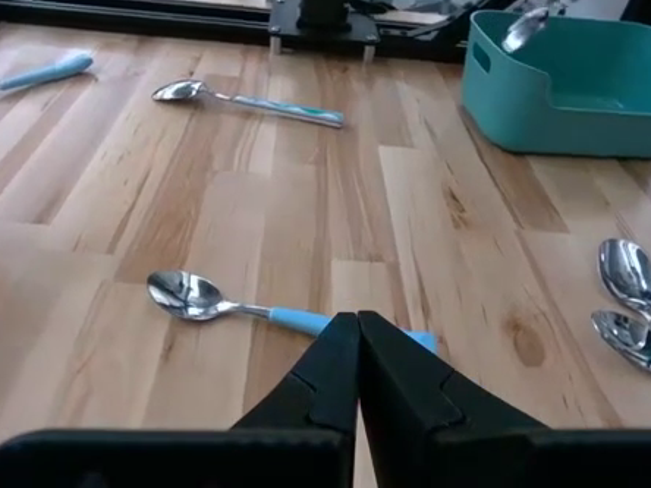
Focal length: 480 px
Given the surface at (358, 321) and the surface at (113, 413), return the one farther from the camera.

the surface at (113, 413)

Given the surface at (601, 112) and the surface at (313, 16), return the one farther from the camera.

the surface at (313, 16)

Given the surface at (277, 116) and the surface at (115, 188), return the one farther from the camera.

the surface at (277, 116)

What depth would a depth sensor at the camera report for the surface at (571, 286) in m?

0.303 m

